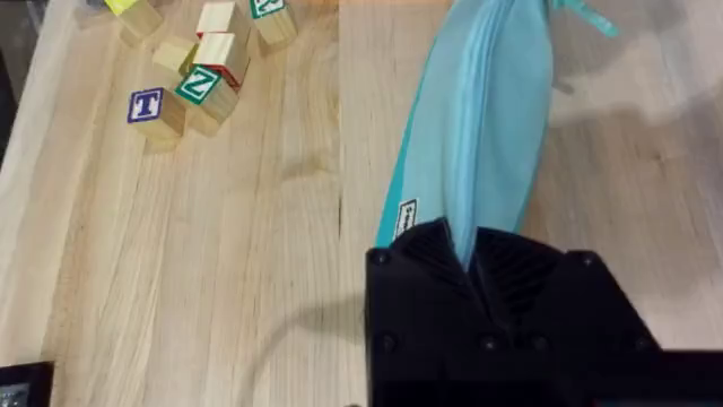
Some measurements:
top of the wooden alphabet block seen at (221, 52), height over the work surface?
~0.032 m
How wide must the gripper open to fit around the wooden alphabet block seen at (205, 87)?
~0.027 m
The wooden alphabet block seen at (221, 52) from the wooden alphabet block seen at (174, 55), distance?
~0.042 m
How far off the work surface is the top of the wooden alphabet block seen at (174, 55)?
~0.032 m
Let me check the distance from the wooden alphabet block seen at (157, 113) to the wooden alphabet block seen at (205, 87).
~0.042 m
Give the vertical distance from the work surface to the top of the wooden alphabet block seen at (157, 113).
~0.032 m
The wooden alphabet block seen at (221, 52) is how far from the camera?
~0.324 m
